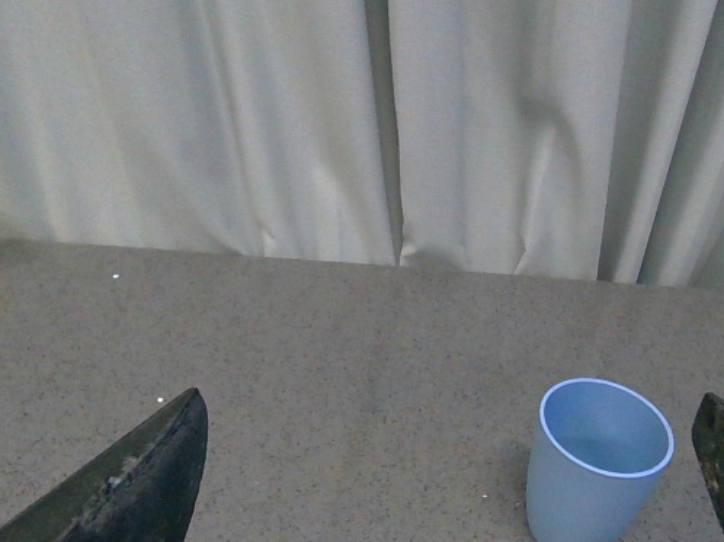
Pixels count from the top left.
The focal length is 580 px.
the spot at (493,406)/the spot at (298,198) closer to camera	the spot at (493,406)
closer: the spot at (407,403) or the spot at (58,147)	the spot at (407,403)
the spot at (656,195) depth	620 mm
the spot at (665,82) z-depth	566 mm
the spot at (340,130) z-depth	604 mm
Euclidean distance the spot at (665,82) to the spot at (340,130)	325 mm
